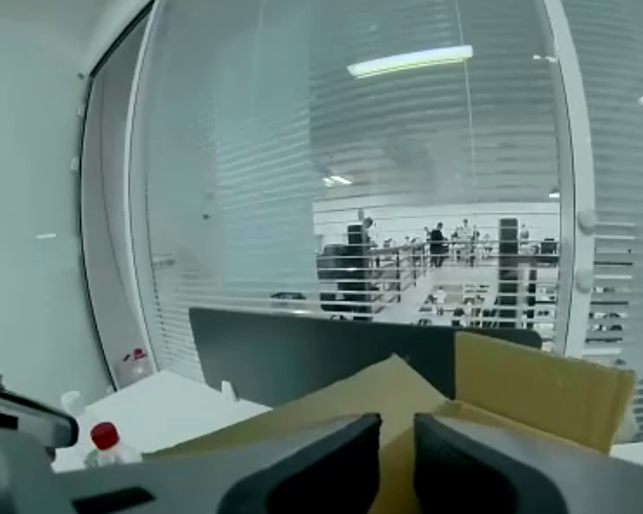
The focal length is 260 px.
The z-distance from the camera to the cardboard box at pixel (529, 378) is 6.4 in.
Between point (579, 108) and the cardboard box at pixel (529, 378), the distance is 16.0 in.
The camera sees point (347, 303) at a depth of 21.2 in.
